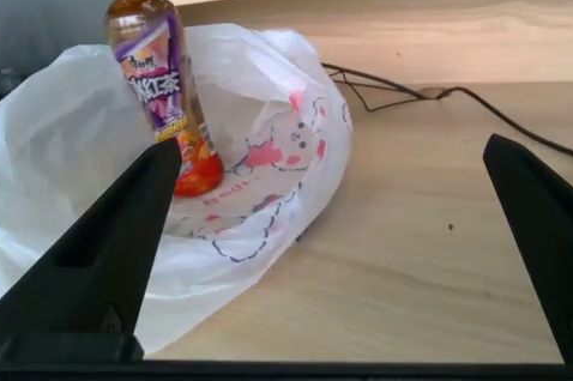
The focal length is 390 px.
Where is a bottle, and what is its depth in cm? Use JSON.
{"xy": [157, 82], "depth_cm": 35.9}
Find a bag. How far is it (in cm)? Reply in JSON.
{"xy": [32, 177], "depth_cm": 33.7}
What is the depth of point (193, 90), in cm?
39.1
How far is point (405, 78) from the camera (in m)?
0.60
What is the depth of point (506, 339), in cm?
22.3
